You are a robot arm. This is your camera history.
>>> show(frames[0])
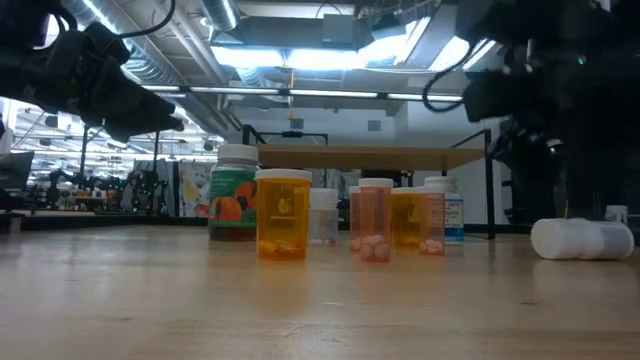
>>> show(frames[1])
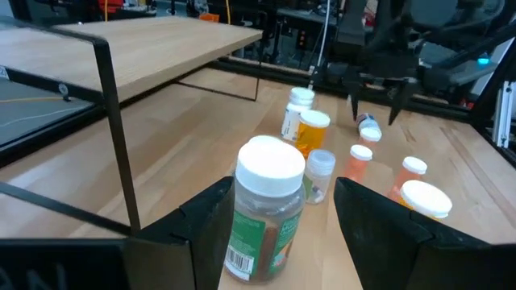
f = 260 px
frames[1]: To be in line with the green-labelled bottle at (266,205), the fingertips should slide 6 millimetres to the left.
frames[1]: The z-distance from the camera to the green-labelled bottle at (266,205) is 183 millimetres.
